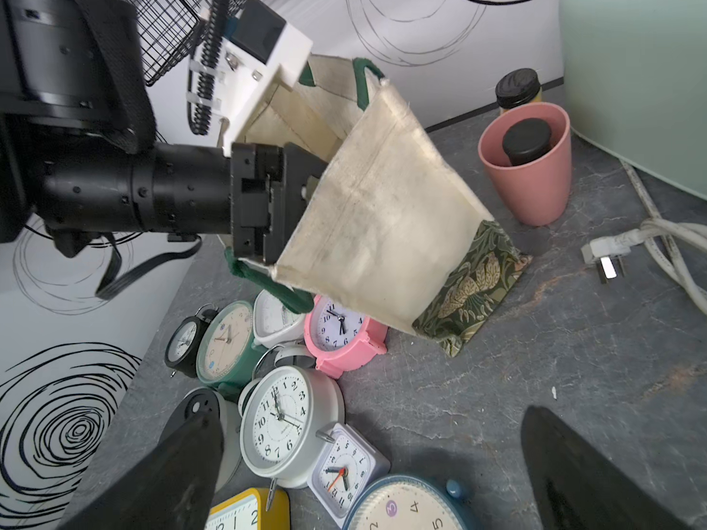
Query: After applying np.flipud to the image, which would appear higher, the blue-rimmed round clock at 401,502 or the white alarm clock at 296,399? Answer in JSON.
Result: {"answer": "the blue-rimmed round clock"}
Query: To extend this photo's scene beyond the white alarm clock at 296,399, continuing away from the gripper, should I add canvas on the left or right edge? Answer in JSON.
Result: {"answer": "left"}
